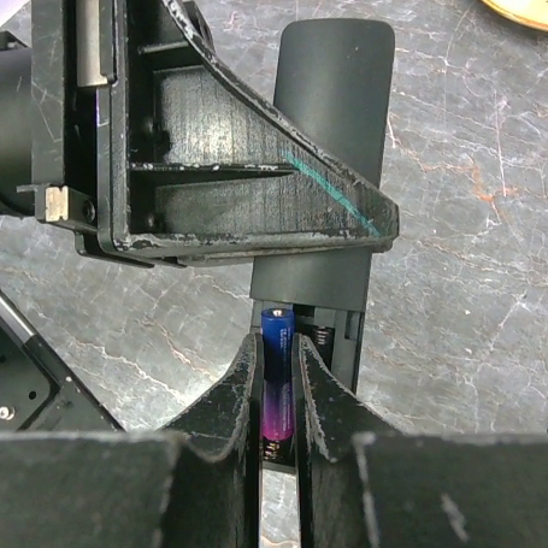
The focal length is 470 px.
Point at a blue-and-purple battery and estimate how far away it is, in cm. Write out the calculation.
Position in the image: (277, 322)
Endpoints: (278, 308), (278, 441)
Size in pixels = 441 − 308 = 133 px
True size ≈ 4.3 cm
Depth = focal length × true size / size in pixels = 470 × 4.3 / 133 = 15.2 cm
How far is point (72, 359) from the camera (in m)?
0.353
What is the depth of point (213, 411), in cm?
8.9
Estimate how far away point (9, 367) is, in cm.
34.7
